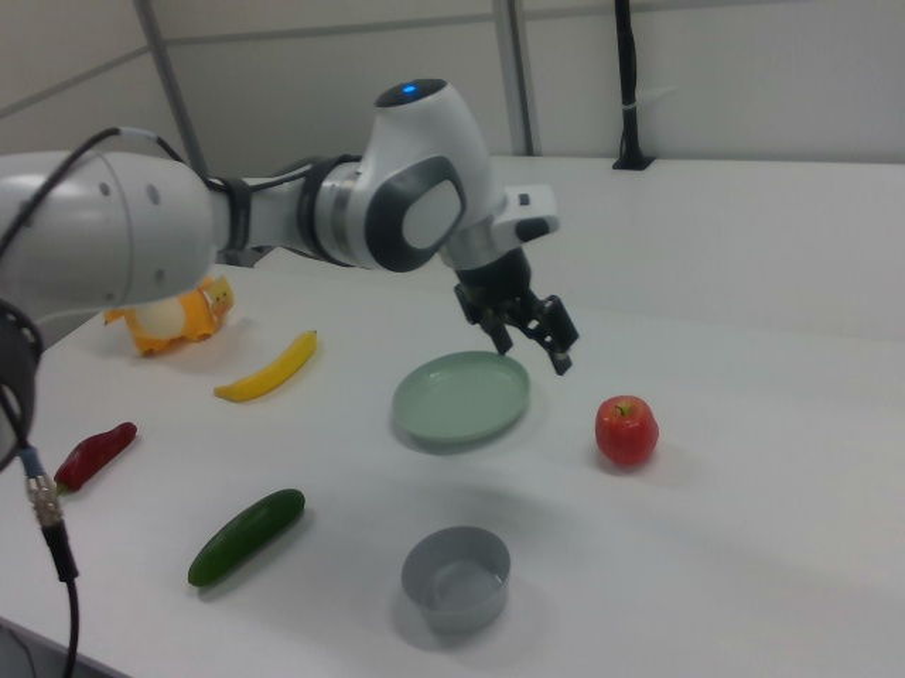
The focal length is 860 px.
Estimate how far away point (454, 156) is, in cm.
77.1
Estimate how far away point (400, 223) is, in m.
0.727
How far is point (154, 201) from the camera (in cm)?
57.1
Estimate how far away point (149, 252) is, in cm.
56.9
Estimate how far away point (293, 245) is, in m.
0.809
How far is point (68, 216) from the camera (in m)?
0.537
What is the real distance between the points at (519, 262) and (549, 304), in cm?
5.2
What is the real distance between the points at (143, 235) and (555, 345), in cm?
45.6
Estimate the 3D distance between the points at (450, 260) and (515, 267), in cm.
6.8
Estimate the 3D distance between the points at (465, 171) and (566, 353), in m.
0.244
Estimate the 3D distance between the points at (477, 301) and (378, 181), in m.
0.203
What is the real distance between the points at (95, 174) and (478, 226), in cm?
36.3
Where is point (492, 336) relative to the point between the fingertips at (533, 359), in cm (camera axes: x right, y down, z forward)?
-4.6, -2.6, 1.0
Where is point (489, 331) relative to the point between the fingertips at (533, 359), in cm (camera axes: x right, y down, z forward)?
-4.9, -3.2, 1.0
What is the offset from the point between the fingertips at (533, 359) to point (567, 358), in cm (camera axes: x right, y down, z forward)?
3.2, -0.3, -5.1
